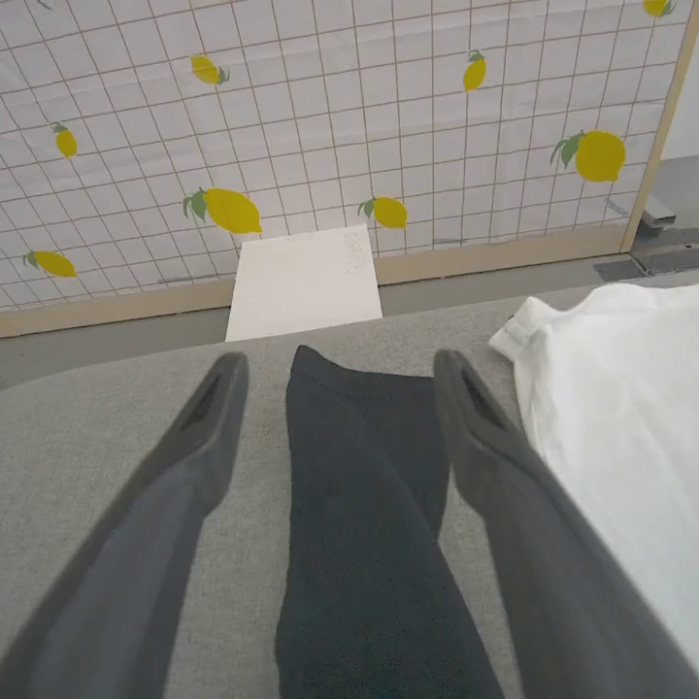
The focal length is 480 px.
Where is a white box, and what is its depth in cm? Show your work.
Position in the image: (306, 281)
Edges: (233, 292), (375, 271)
Size in the image = sqrt((375 - 233)^2 + (292 - 271)^2) = 144 px
Real size ≈ 22.5 cm
Depth = focal length * real size / size in the image = 480 * 22.5 / 144 = 75.0 cm
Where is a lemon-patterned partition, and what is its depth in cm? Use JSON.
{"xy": [287, 125], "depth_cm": 70.1}
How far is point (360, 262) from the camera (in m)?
0.752
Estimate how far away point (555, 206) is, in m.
0.810
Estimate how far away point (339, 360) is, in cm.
31.1
